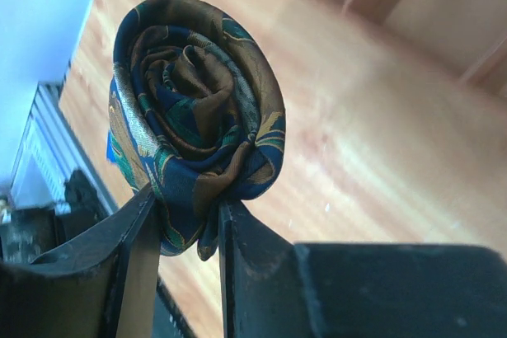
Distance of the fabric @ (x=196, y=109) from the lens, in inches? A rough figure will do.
Roughly 5 in.
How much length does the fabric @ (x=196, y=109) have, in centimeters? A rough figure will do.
Roughly 10 cm.
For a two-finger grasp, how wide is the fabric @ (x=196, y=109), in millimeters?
Roughly 66 mm.
